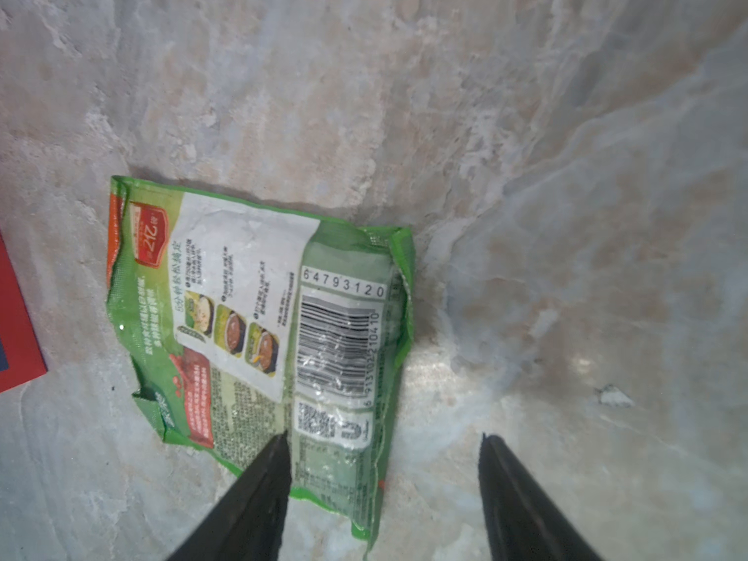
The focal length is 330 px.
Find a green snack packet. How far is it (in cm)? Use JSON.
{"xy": [260, 300], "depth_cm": 12.1}
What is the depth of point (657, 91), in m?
0.084
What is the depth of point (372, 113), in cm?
10.8
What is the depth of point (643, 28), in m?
0.082
